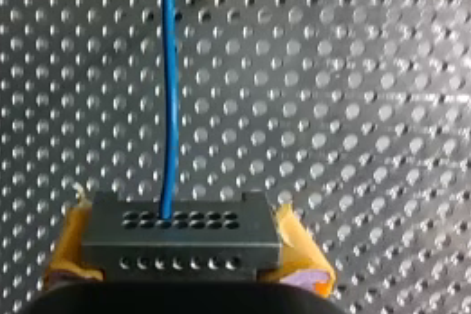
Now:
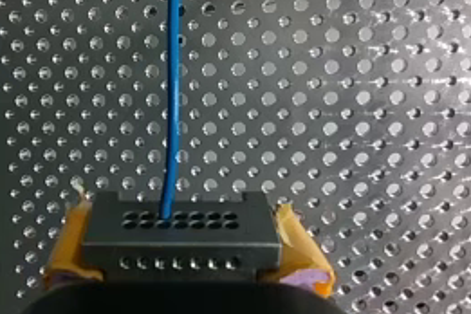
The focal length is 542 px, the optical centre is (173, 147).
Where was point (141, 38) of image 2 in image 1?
[111, 41]
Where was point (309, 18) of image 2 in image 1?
[271, 31]
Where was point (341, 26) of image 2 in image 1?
[303, 39]
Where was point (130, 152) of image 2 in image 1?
[96, 153]
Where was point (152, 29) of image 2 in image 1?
[121, 33]
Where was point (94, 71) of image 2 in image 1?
[64, 71]
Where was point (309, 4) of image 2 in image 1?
[272, 16]
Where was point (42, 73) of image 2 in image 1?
[14, 71]
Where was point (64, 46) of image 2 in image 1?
[36, 45]
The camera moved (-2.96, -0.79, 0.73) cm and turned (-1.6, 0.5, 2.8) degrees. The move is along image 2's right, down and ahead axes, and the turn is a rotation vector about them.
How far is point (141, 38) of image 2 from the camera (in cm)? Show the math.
Match in image 1: (111, 41)
Lens distortion: small
Without the rotation = (111, 41) rotated by (1.6, -0.5, -2.8) degrees = (100, 28)
Shift in x = 100 - 141 = -41 px
Pixels from centre = 100 - 173 = -73 px
Depth = (focal length × move right - pixels from centre × move ahead) / shift = (542 × (-2.96) - (-73) × 0.73) / (-41) = (-1604.32 - (-53.29)) / (-41) = -1551.03 / (-41) = 37.8 cm
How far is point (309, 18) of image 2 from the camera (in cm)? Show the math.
Match in image 1: (271, 31)
Lens distortion: small
Without the rotation = (271, 31) rotated by (1.6, -0.5, -2.8) degrees = (261, 11)
Shift in x = 261 - 309 = -48 px
Pixels from centre = 261 - 173 = 88 px
Depth = (focal length × move right - pixels from centre × move ahead) / shift = (542 × (-2.96) - 88 × 0.73) / (-48) = (-1604.32 - 64.24) / (-48) = -1668.56 / (-48) = 34.8 cm
